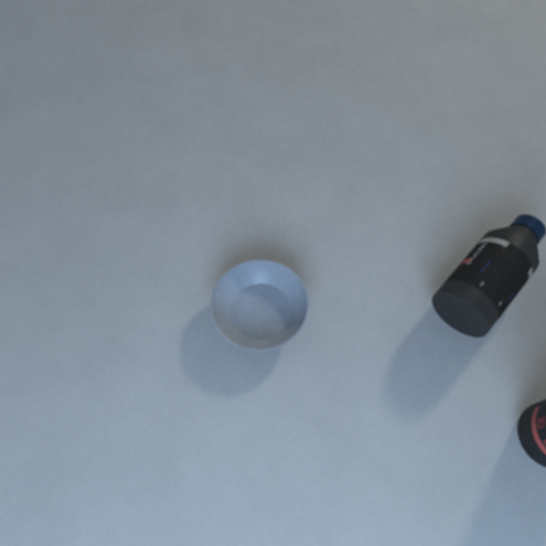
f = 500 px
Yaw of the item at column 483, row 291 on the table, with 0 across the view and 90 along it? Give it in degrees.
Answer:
48 degrees.
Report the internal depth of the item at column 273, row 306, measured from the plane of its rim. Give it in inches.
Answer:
0.7 in.
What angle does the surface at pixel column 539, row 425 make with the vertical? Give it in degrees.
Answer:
0 degrees.
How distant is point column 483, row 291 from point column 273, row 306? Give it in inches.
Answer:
7.0 in.
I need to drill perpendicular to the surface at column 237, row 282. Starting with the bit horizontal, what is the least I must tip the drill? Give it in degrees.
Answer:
45 degrees.
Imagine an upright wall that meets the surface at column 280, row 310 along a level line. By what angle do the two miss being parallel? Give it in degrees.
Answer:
90 degrees.
